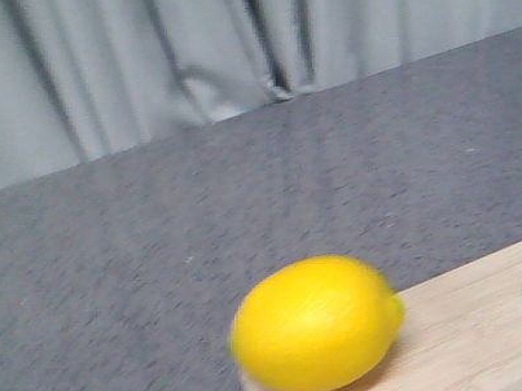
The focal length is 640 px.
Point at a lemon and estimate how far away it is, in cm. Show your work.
Position in the image: (316, 324)
Opposite edges: (247, 371), (384, 279)
Apparent size = √((384 − 247)² + (371 − 279)²) = 165 px
Real size ≈ 8.2 cm
Distance = focal length × real size / apparent size = 640 × 8.2 / 165 = 31.8 cm
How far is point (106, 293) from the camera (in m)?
0.452
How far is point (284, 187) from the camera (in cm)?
53.3
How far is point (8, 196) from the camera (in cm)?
56.8
